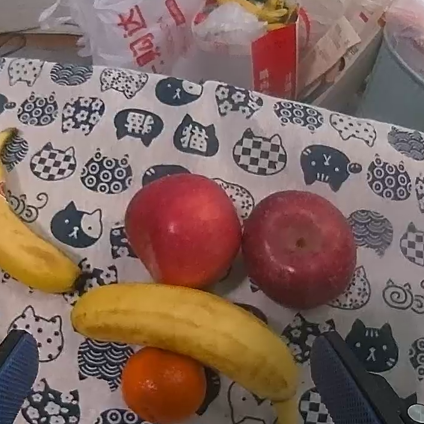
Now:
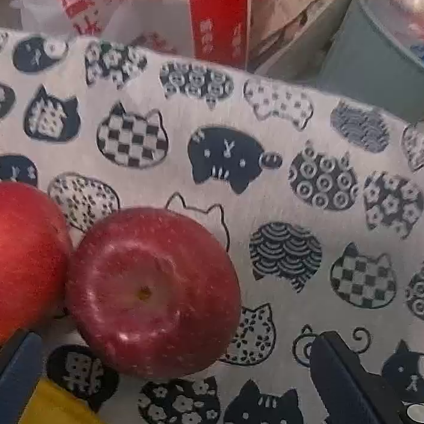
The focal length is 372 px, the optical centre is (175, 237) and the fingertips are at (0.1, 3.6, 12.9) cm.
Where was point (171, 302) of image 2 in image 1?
[322, 245]
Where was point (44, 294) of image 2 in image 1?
[231, 248]
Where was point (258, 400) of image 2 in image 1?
[365, 333]
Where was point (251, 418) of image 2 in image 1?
[362, 346]
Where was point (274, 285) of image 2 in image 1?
[364, 253]
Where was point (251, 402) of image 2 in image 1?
[360, 334]
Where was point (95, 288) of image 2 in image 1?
[270, 240]
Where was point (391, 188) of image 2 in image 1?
out of view
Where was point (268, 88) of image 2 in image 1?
[345, 119]
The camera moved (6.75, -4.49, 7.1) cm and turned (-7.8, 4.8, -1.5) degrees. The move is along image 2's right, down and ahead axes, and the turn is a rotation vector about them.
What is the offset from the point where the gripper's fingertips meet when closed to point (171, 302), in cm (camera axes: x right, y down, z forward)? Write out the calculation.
Same point in image 1: (322, 245)
Lens distortion: too large to triangulate
Depth: about 13.2 cm
Right of the camera = (x - centre x) * depth / focal length = (171 - 175) * 13.2 / 372 = -0.1 cm
Down from the camera = (y - centre y) * depth / focal length = (302 - 237) * 13.2 / 372 = 2.3 cm
From the fingertips = (right, down, depth) - fingertips = (-0.1, 2.3, 13.2) - (0.1, 3.6, 12.9) = (-0.2, -1.3, 0.3) cm
Would closing now pinch that exact spot? maybe
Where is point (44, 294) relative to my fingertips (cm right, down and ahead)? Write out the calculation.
Same point in image 1: (231, 248)
Lens distortion: small
Without the rotation = (231, 248) rotated by (7.8, -4.8, 1.5) degrees = (200, 198)
Disparity in x = 200 - 44 = 156 px
Pixels from centre = 200 - 175 = 25 px
Depth = (focal length * move right - pixels from centre * move ahead) / disparity = (372 * 6.75 - 25 * 7.1) / 156 = (2511 - 177.5) / 156 = 2333.5 / 156 = 15.0 cm
Right of the camera: about -5.5 cm
Down from the camera: about 2.4 cm
From the fingertips = (right, down, depth) - fingertips = (-5.5, 2.4, 15.0) - (0.1, 3.6, 12.9) = (-5.6, -1.2, 2.1) cm
Would closing now pinch that exact spot? no
